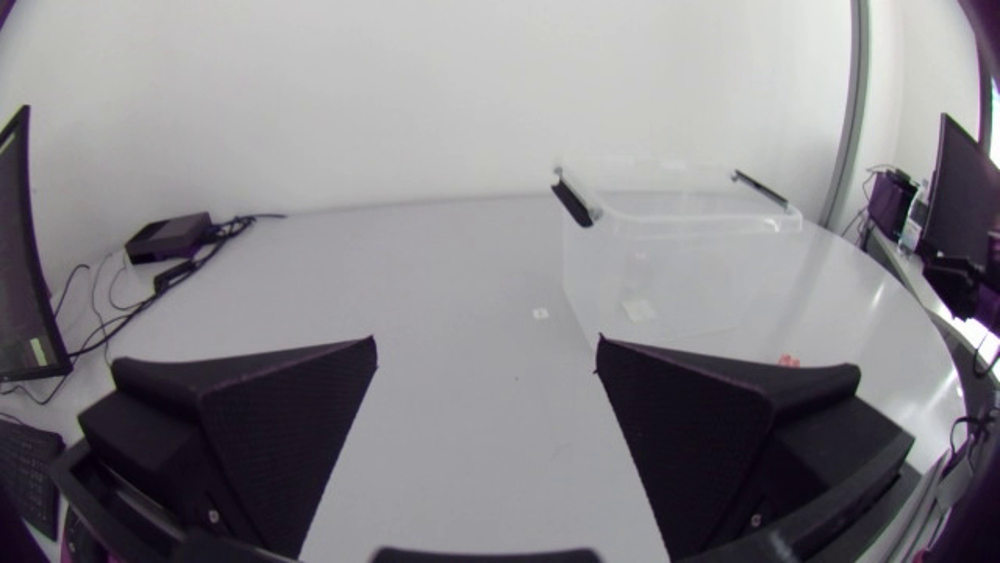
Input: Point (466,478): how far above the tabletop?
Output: 0.0 centimeters
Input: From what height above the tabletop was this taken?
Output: 29.3 centimeters
